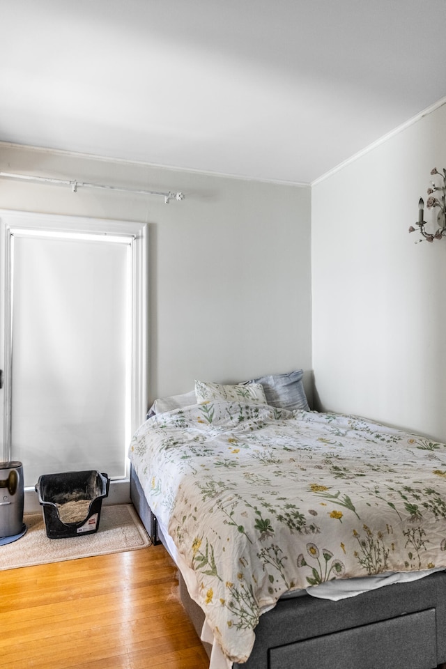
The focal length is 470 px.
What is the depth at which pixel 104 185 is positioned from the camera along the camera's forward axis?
3.52 m

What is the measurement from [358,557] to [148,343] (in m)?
2.38

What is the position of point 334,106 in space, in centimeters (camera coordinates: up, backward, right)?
(133, -277, 65)

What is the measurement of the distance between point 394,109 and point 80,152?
2151 mm

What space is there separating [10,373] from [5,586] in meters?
1.42

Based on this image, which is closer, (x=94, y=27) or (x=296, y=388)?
(x=94, y=27)

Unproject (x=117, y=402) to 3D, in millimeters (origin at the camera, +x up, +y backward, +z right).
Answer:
(-512, -3568, -795)

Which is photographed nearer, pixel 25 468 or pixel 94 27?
pixel 94 27

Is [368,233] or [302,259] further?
[302,259]

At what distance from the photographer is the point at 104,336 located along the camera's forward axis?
3541mm

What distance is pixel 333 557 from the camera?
1502 millimetres

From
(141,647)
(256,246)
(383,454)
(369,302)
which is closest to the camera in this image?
(141,647)

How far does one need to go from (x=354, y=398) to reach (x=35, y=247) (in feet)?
8.39

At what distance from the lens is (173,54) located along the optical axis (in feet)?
7.37

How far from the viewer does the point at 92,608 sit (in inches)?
84.2

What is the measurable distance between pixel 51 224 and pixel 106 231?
38 cm

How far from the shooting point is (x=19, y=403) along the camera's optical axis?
3.33 meters

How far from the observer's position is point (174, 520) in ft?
6.49

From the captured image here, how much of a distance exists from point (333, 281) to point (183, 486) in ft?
7.53

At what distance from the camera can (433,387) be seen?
9.07 ft

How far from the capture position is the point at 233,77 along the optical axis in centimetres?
245

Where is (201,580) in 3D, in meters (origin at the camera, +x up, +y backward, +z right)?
(-0.80, -1.54, -0.07)

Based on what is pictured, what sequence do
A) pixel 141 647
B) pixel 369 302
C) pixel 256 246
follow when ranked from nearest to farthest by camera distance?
1. pixel 141 647
2. pixel 369 302
3. pixel 256 246
